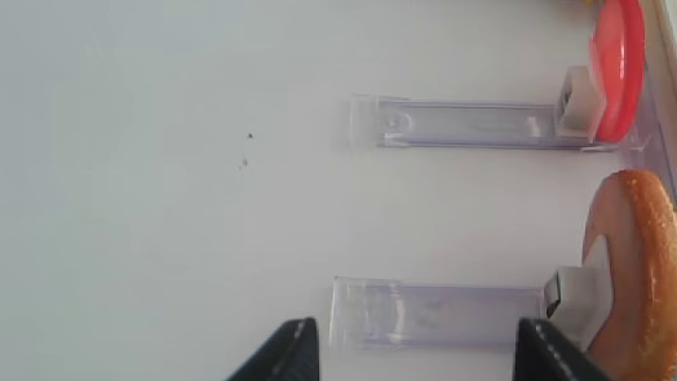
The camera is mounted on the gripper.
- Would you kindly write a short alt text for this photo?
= A gripper's dark fingers over a pale surface with clear plastic pieces, a red rounded object and a brown bread-like object.
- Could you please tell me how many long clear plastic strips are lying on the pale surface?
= Two
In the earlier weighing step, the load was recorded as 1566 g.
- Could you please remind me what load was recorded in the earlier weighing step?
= 1566 g
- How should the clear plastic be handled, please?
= Gently, without bending or squeezing it hard
- How distant is the white clip at (582, 103) from the gripper fingertips? I need it in inches. No need to be exact. Just the number.
= 11
